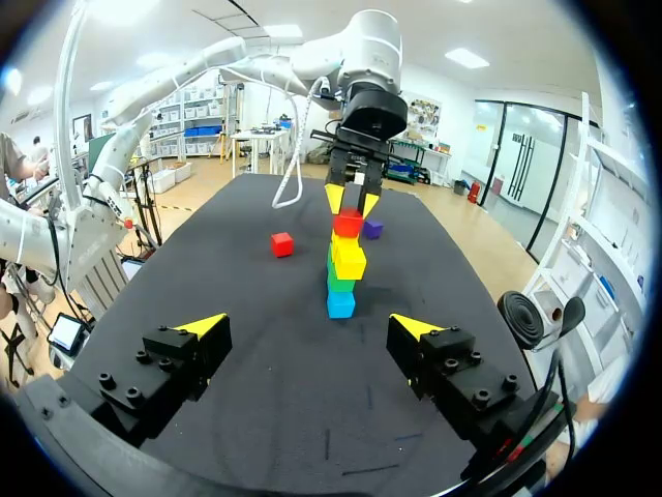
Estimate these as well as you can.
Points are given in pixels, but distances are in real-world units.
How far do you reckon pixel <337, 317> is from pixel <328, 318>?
about 1.3 centimetres
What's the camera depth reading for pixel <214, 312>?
about 26.3 centimetres
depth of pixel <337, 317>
about 28.2 centimetres
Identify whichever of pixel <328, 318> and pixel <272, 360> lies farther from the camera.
pixel <328, 318>
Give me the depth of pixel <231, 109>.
about 360.5 centimetres
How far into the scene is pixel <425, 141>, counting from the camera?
about 395.2 centimetres
